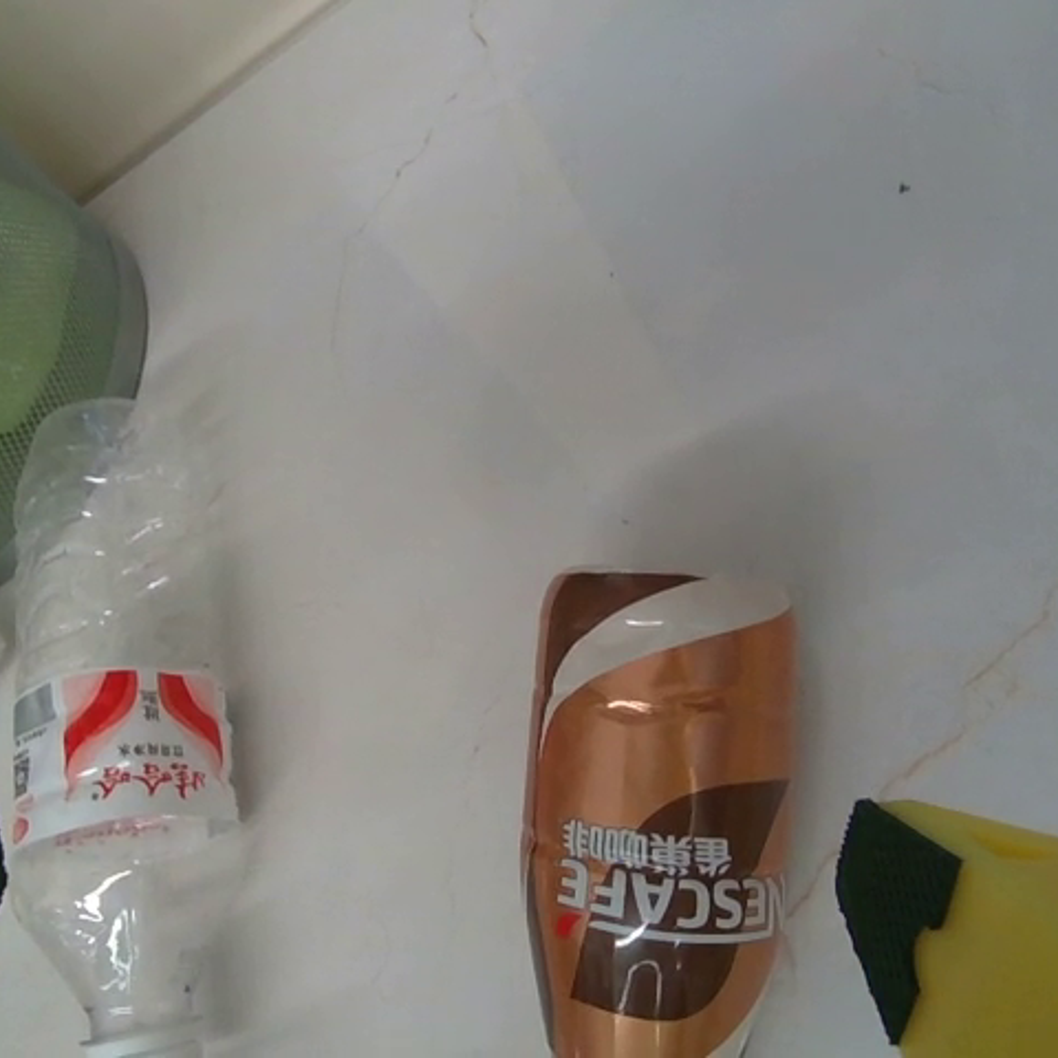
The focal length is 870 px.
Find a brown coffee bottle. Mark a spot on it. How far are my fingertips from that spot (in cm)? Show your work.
Where the fingertips would meet: at (420, 838), depth ~ 9.4 cm
Brown coffee bottle: at (666, 816), depth ~ 17.4 cm
Ahead = object depth - fingertip depth = 17.4 - 9.4 = 8.0 cm
Right of the fingertips ~ 5.1 cm
Down from the fingertips ~ 2.4 cm
Total distance = sqrt(ahead**2 + right**2 + down**2) = sqrt(8.0**2 + 5.1**2 + 2.4**2) = 9.8 cm
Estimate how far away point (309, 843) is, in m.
0.28
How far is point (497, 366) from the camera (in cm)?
29.8
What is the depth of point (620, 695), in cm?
18.3
